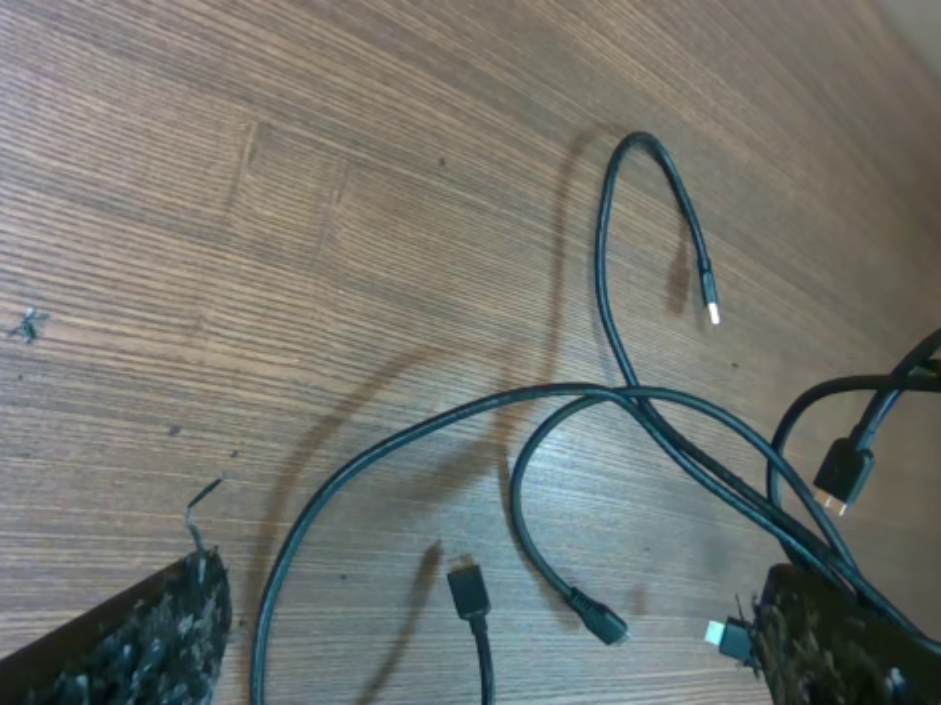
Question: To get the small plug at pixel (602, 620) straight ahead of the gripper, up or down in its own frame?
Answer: Down.

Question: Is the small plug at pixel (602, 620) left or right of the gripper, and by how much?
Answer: Right 0.054 meters.

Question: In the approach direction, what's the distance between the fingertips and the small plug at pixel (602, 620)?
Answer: 0.180 meters.

